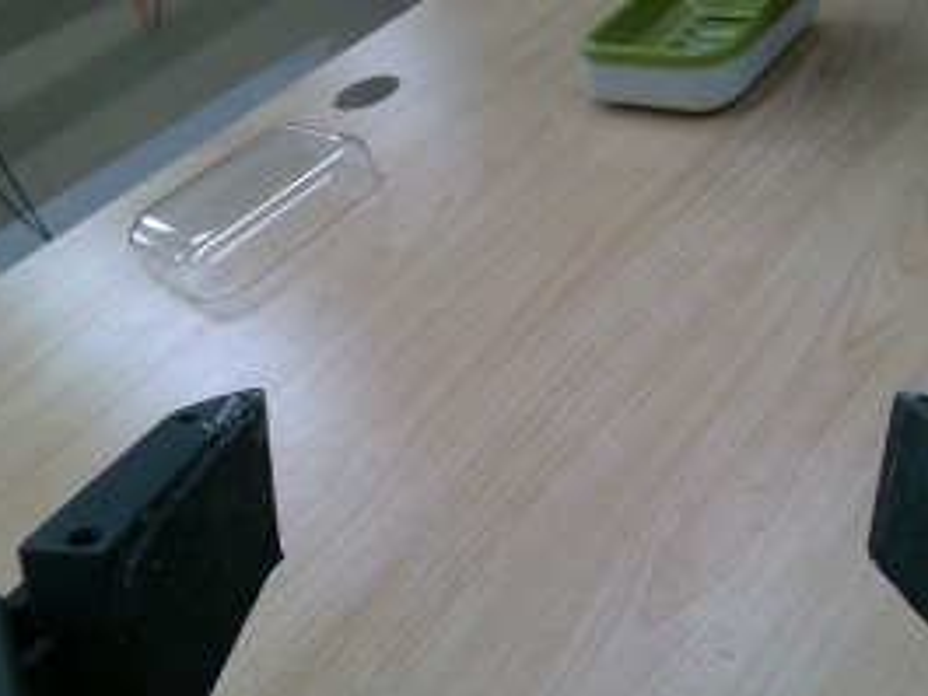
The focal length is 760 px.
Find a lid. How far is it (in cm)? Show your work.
Pixel: (253, 211)
Opposite edges: (166, 281), (340, 133)
Span in the image = √((340 − 166)² + (281 − 133)²) = 228 px
Physical span ≈ 13.0 cm
Depth = focal length × physical span ÷ span in the image = 760 × 13.0 ÷ 228 = 43.3 cm
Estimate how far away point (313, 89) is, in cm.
55.3
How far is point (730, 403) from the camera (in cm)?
26.3
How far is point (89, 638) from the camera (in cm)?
6.6
